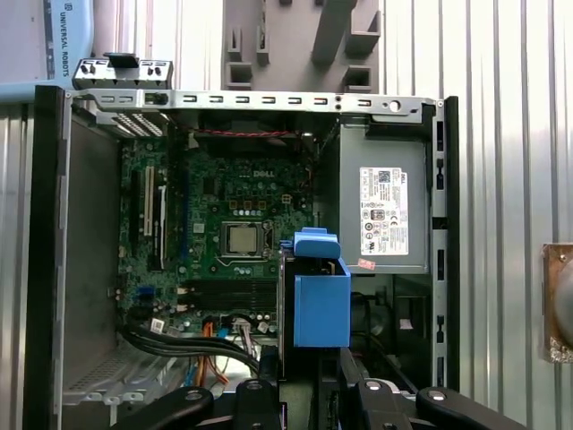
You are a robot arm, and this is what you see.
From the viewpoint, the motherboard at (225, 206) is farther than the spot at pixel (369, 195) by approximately thirteen centimetres.
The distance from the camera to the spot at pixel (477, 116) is forty-eight centimetres.
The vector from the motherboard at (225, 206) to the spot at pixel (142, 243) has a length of eleven centimetres.
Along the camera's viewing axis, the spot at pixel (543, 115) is forty-nine centimetres out.
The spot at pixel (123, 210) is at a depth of forty-four centimetres.
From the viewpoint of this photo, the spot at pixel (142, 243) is forty-four centimetres away.
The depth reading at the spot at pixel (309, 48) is forty-seven centimetres.
